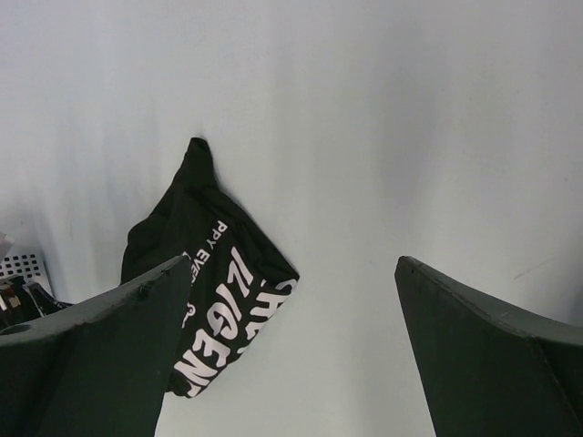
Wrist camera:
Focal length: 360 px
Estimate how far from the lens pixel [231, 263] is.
~15.3 inches

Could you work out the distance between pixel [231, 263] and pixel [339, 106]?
~7.8 inches

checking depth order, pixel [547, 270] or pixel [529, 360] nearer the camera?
pixel [529, 360]

